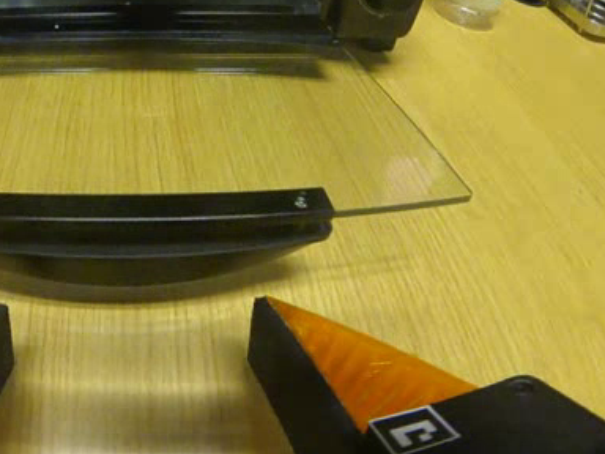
Of the handle seen at (125, 212) and the point at (196, 353), the one in front from the camera's view is the handle seen at (125, 212).
The camera's distance to the point at (371, 443) comes out to 90 mm.
The camera's distance to the point at (118, 150) comes out to 219 mm.
The scene depth at the point at (79, 16) is 230 mm.
Between the point at (237, 396) and the point at (443, 48), the object deeper in the scene is the point at (443, 48).
The point at (2, 265) appears at a camera distance of 143 mm.
